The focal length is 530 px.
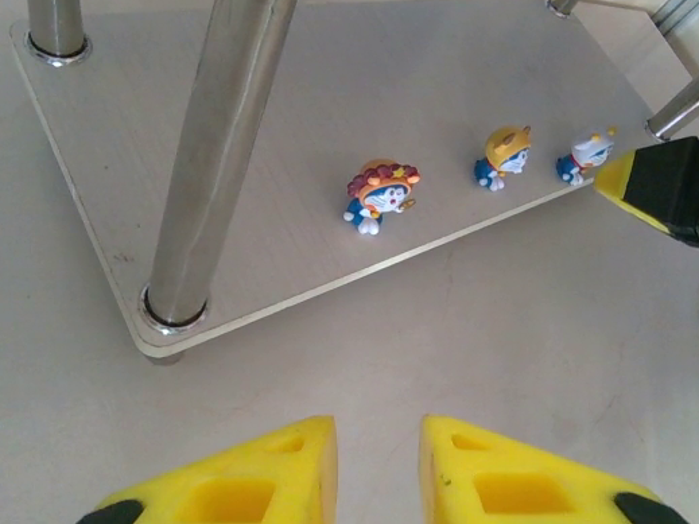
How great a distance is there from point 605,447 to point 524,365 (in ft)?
0.270

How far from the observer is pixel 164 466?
27.3cm

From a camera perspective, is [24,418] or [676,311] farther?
[676,311]

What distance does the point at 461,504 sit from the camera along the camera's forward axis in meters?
0.062

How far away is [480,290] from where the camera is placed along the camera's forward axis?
0.400 meters

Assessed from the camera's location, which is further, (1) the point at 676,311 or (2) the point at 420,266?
(1) the point at 676,311

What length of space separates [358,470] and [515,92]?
1.021 feet

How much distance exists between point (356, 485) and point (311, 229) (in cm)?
14.7

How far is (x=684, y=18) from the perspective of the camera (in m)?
0.769

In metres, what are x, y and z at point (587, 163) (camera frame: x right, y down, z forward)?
(0.173, -0.071, 0.375)

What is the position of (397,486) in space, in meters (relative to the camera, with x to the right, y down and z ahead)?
(0.028, 0.131, 0.311)

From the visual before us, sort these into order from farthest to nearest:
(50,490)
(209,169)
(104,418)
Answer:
(104,418) > (50,490) > (209,169)

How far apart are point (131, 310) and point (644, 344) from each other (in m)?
0.406

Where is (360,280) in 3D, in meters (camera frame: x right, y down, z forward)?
(0.008, 0.013, 0.364)

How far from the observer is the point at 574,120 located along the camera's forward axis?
1.435 ft

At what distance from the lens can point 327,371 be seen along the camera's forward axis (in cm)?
32.7

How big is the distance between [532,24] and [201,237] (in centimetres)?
43.7

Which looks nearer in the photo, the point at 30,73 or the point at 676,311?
the point at 30,73

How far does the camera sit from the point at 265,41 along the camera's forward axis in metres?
0.111

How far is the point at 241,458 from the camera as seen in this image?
0.076 m

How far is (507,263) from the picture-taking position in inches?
16.68

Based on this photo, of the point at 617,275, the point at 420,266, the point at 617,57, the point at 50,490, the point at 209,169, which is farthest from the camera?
the point at 617,57

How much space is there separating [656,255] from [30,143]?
0.528m
